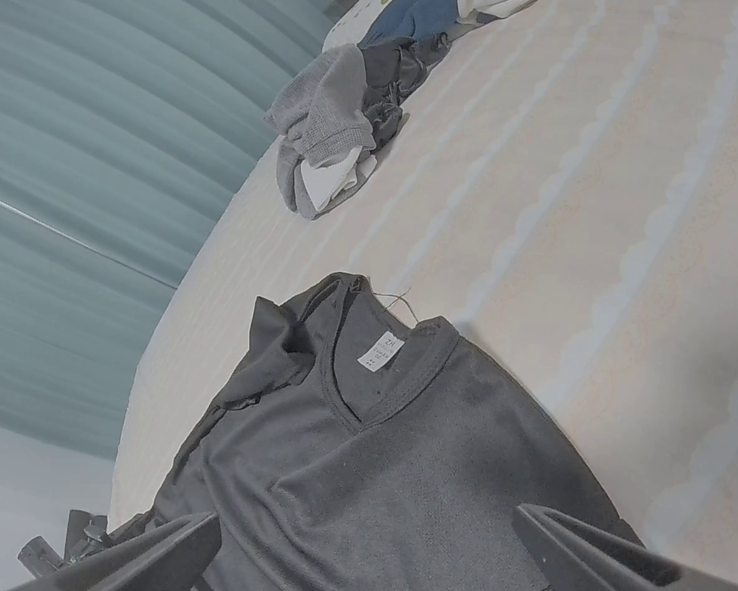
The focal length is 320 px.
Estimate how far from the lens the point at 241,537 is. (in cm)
22.8

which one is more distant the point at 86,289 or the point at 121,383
point at 121,383

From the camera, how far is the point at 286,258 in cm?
45.8

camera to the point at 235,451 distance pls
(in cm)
30.7

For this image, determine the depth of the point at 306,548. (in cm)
18.1

